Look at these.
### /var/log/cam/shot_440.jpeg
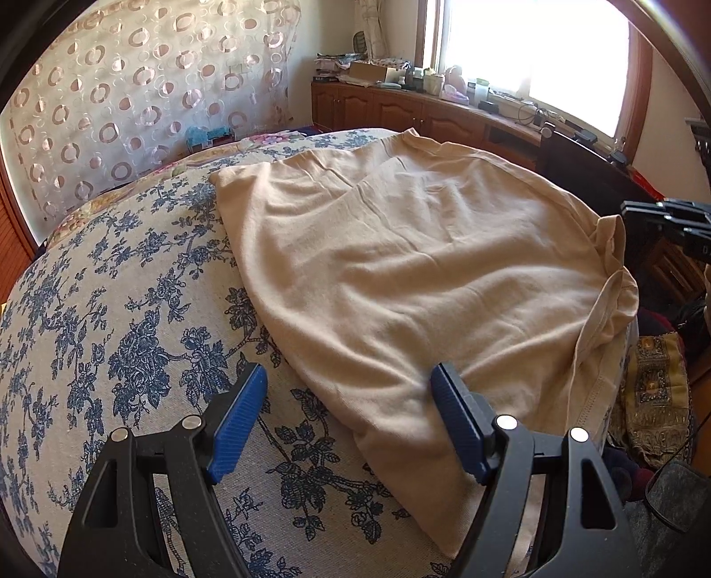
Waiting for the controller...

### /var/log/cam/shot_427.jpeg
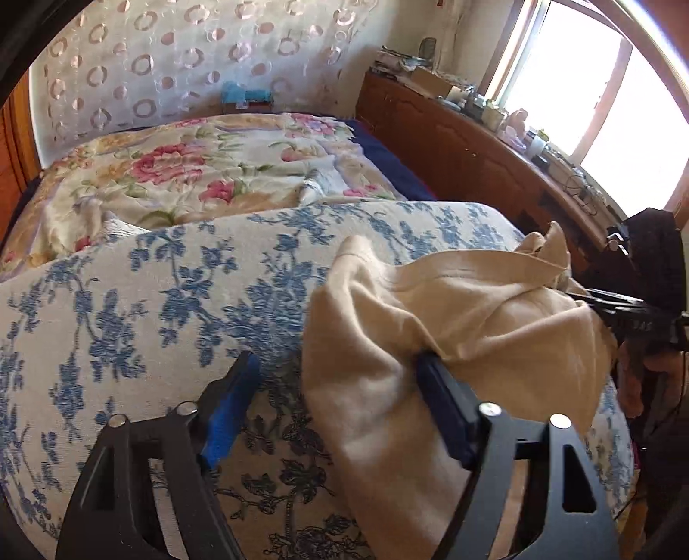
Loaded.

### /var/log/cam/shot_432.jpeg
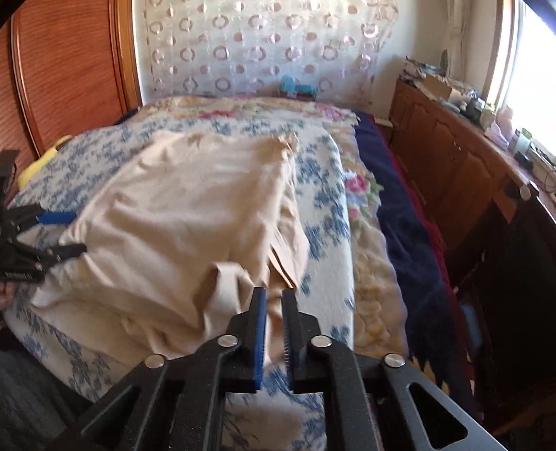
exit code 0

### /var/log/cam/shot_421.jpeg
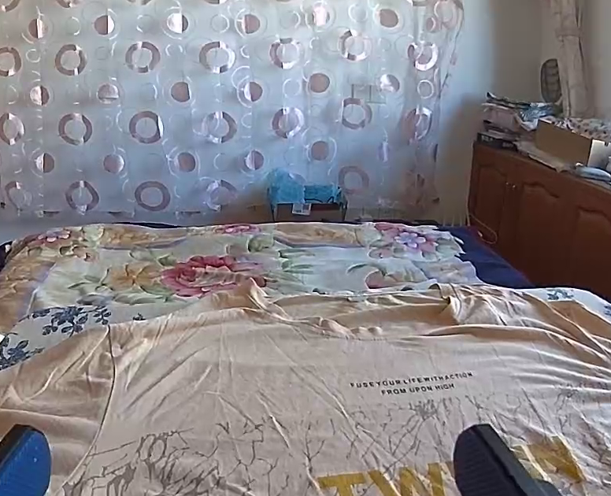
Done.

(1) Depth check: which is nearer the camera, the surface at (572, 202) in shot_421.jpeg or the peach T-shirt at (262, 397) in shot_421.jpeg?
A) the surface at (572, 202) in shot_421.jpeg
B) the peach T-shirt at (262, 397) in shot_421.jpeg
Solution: B
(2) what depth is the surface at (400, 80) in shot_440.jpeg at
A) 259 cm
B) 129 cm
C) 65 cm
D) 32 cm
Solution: B
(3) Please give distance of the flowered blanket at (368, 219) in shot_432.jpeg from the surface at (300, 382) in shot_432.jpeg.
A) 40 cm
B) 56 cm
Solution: B
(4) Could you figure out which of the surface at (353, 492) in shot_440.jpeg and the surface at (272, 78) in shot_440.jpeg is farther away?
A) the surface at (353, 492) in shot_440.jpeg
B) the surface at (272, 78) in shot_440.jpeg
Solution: B
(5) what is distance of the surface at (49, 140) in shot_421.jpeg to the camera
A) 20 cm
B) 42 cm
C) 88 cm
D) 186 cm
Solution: D
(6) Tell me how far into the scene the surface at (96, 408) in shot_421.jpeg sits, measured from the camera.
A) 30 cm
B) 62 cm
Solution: A
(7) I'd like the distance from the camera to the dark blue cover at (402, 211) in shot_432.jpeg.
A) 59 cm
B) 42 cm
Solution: A
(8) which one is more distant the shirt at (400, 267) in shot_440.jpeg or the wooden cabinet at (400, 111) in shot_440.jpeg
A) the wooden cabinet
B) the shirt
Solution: A
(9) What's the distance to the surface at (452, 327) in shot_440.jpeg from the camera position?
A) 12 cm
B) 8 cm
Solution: A
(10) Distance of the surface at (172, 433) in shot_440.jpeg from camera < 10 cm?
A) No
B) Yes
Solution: B
